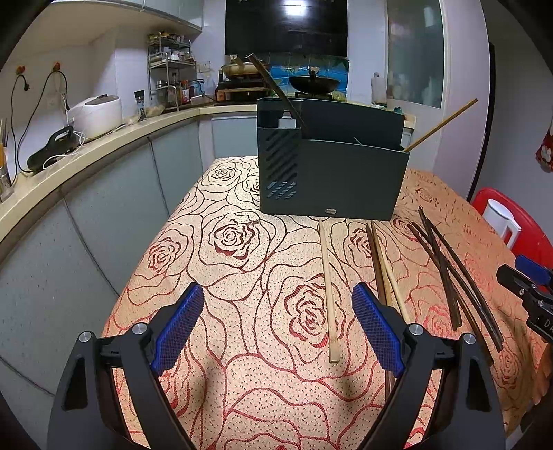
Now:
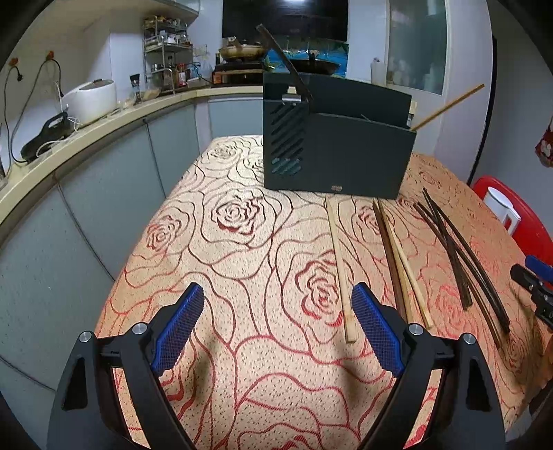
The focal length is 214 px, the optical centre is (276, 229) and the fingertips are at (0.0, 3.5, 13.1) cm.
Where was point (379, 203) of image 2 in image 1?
[372, 224]
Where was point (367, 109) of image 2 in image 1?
[361, 131]
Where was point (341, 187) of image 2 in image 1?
[335, 210]
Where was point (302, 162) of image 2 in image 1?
[297, 186]
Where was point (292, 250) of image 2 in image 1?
[283, 273]
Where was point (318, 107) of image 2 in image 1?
[311, 133]
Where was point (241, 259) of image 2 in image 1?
[235, 282]
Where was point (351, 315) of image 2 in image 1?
[336, 337]
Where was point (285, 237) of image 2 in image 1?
[277, 261]
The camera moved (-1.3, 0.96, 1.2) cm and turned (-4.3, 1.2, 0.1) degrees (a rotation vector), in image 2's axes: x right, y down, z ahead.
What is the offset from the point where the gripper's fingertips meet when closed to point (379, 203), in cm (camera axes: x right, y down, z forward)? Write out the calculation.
In image 1: (372, 224)
Lens distortion: too large to triangulate
Estimated depth: about 26.8 cm
Right of the camera: about 14.2 cm
Down from the camera: about -3.7 cm
Offset = (right, down, depth) - fingertips = (14.2, -3.7, 26.8) - (0.0, 3.5, 13.1) = (14.2, -7.2, 13.7) cm
Would closing now pinch that exact spot? no
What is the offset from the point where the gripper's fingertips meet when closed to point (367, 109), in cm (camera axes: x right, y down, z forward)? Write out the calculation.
In image 1: (361, 131)
Lens distortion: too large to triangulate
Estimated depth: about 24.5 cm
Right of the camera: about 12.9 cm
Down from the camera: about -16.9 cm
Offset = (right, down, depth) - fingertips = (12.9, -16.9, 24.5) - (0.0, 3.5, 13.1) = (12.9, -20.4, 11.4) cm
Would closing now pinch that exact spot? no
